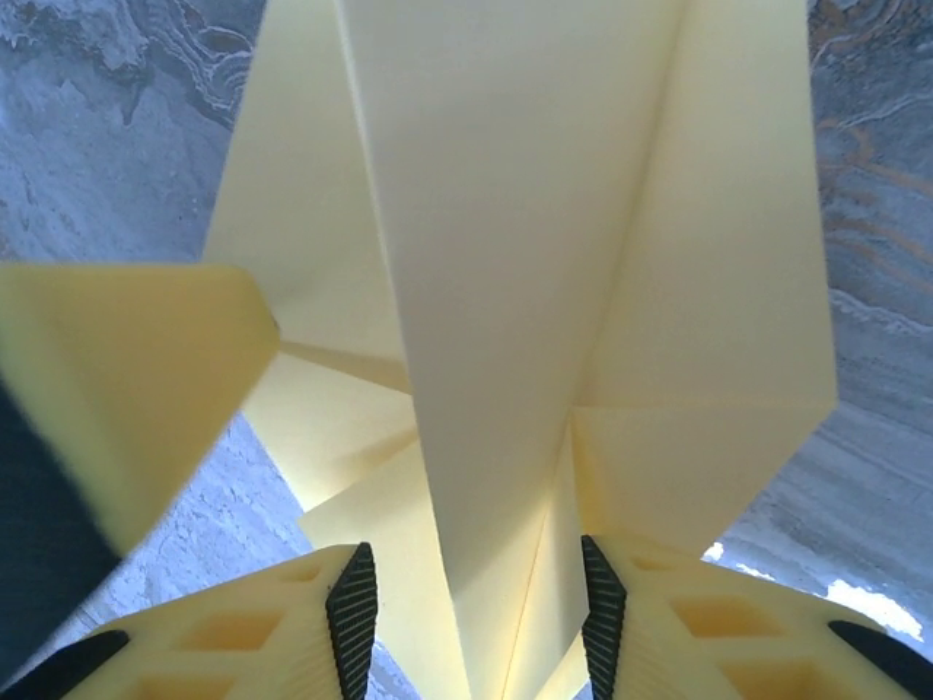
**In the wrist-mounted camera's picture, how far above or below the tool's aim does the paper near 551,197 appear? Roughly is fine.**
Up: 5 cm.

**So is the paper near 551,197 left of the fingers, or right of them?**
Right.

